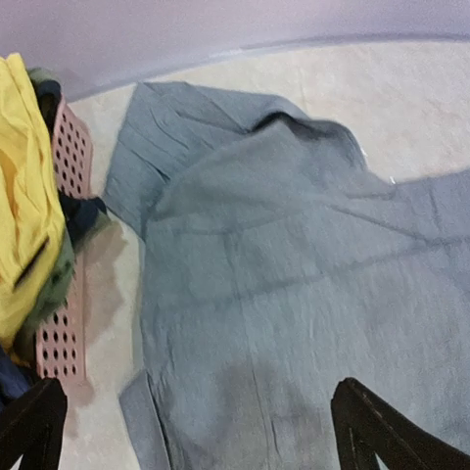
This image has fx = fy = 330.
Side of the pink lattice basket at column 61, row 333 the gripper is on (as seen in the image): right
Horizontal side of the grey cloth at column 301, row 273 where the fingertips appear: left
